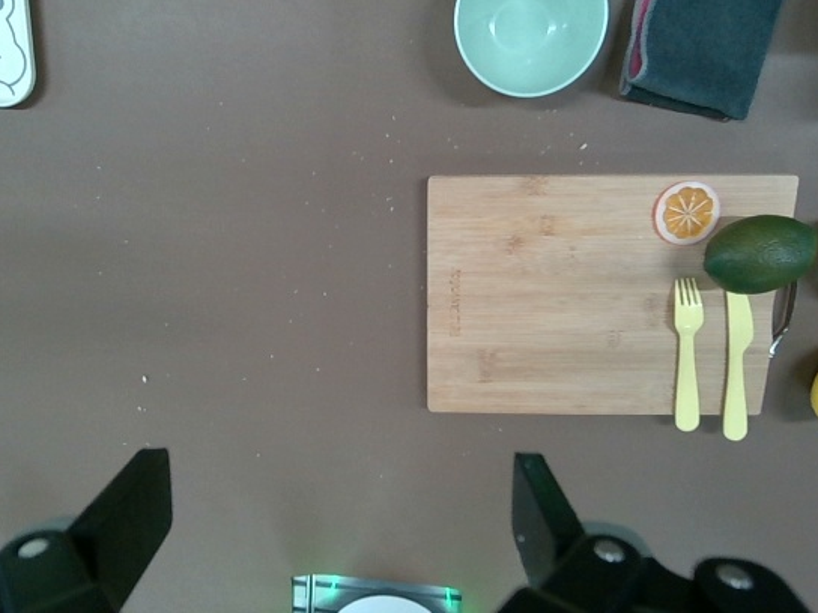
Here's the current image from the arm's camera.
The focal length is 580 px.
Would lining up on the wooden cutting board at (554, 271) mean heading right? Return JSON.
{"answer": true}

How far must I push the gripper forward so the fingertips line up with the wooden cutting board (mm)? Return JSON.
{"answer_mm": 380}

